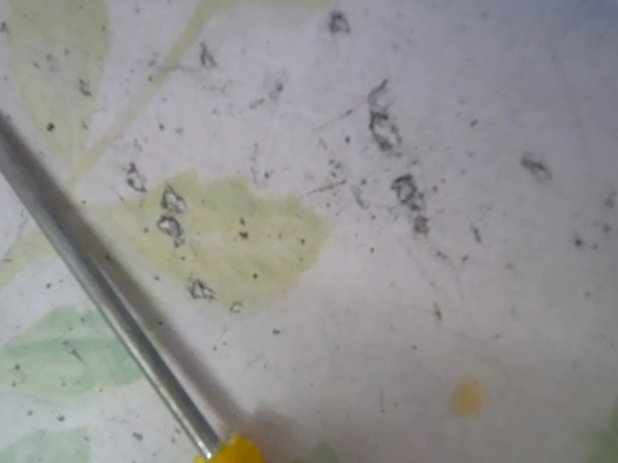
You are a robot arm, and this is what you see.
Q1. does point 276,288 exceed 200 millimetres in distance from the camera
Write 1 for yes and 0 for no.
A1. 0

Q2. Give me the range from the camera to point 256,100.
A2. The camera sees point 256,100 at a depth of 92 millimetres.

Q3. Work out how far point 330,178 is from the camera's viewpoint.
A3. Looking through the camera, point 330,178 is about 90 millimetres away.

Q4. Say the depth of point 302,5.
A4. Judging by eye, point 302,5 is 91 millimetres from the camera.

